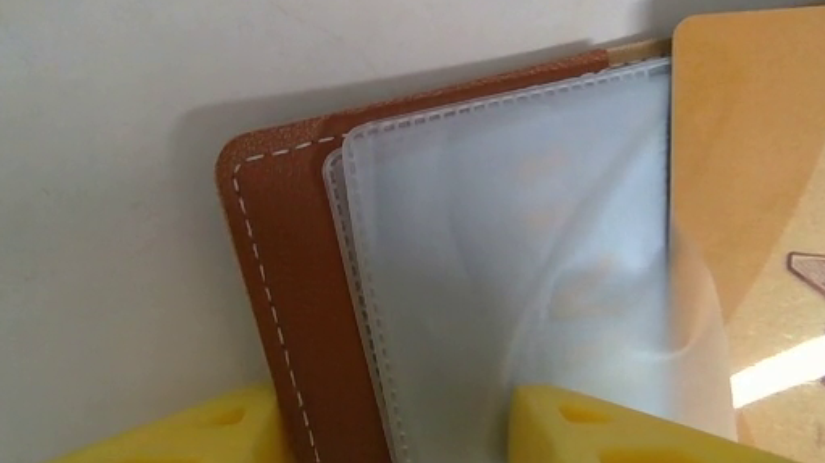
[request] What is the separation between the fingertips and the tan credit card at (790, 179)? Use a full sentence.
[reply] Right now, the tan credit card at (790, 179) is 6.5 centimeters from the gripper tips.
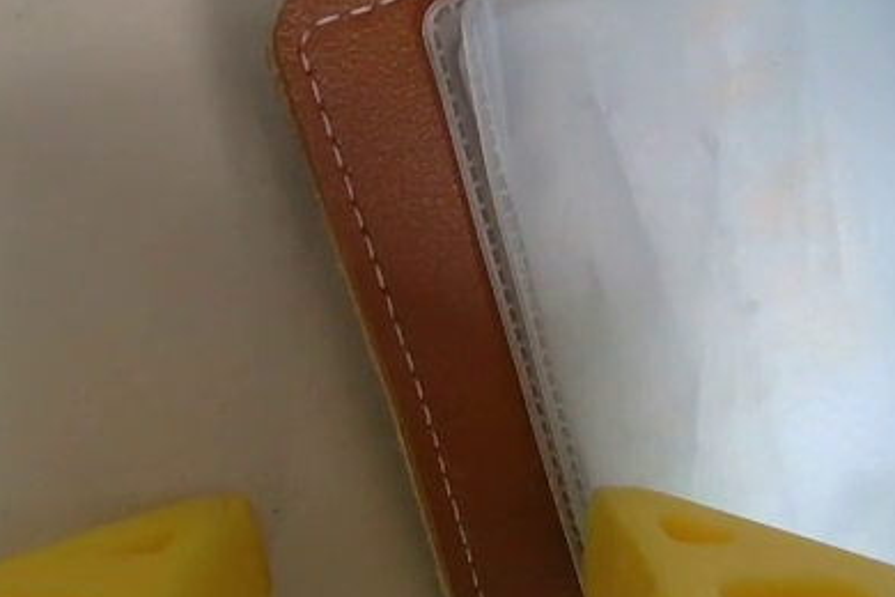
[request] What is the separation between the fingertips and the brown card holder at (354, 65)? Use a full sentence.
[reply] Right now, the brown card holder at (354, 65) is 4.8 centimeters from the gripper tips.
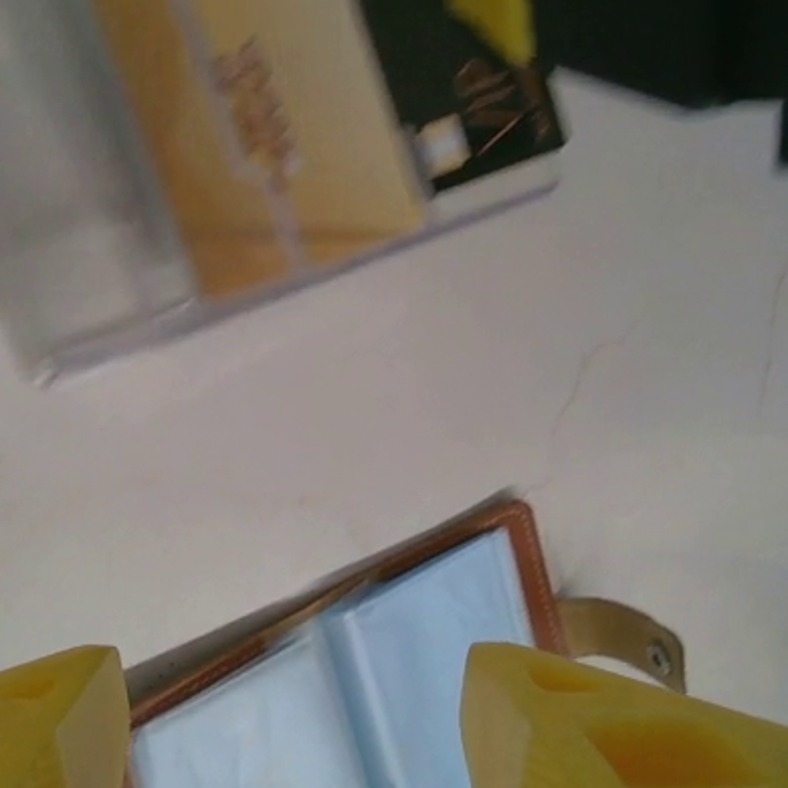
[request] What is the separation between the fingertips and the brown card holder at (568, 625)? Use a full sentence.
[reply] Right now, the brown card holder at (568, 625) is 20.4 centimeters from the gripper tips.
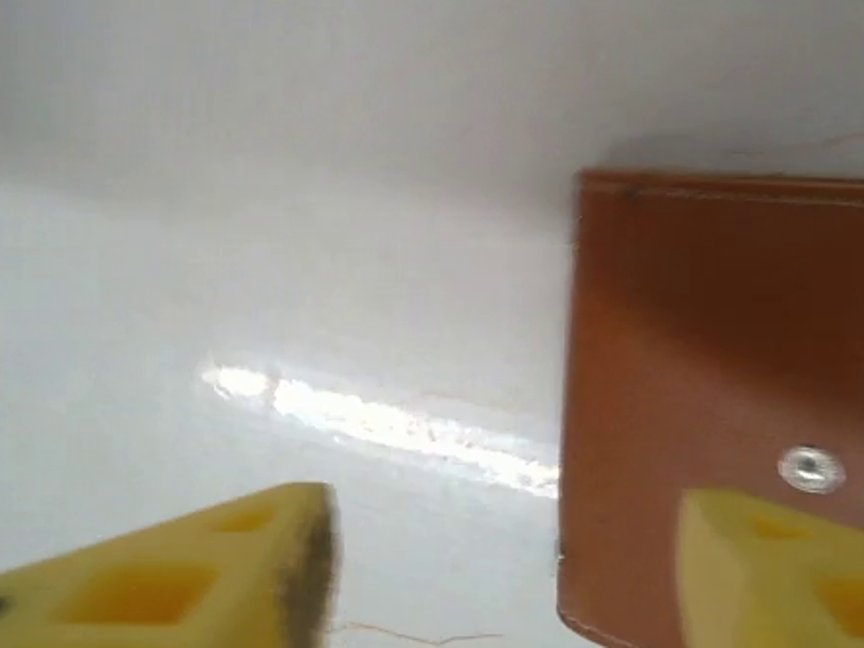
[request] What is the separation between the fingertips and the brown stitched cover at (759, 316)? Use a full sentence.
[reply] Right now, the brown stitched cover at (759, 316) is 7.2 centimeters from the gripper tips.
